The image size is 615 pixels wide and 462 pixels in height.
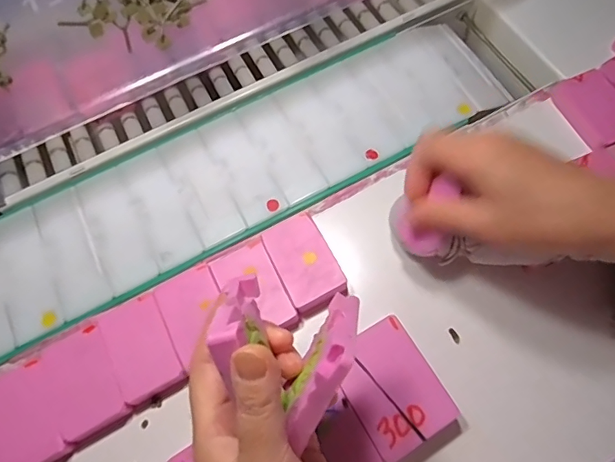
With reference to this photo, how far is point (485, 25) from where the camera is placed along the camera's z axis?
1.615 ft

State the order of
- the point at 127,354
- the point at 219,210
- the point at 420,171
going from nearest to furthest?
1. the point at 420,171
2. the point at 127,354
3. the point at 219,210

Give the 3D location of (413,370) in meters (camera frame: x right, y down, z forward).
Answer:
(0.072, 0.094, 0.334)

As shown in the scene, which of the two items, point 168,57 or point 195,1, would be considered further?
point 168,57

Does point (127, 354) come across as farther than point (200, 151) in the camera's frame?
No

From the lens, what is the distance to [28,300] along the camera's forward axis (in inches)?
15.34

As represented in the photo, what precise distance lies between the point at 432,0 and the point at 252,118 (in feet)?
0.75

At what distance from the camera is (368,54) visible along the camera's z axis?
1.490ft

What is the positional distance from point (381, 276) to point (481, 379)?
0.10 meters

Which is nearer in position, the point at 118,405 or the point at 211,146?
the point at 118,405

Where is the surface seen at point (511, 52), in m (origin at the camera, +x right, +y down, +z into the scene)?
(0.211, -0.186, 0.480)

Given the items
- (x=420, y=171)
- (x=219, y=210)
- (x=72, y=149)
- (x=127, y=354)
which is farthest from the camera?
(x=72, y=149)

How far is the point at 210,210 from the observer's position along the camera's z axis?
40.5 centimetres

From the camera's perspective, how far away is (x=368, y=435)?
12.68 inches

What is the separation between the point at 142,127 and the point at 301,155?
160 millimetres

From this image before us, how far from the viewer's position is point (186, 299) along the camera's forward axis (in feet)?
1.21

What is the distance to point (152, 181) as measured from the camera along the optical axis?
1.376 ft

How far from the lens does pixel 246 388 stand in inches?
8.37

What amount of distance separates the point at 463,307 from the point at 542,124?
18.9 cm

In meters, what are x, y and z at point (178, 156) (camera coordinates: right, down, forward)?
(-0.114, -0.067, 0.427)

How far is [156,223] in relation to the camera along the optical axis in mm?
404

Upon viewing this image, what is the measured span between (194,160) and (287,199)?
9.3 cm

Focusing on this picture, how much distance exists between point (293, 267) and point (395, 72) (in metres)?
0.21
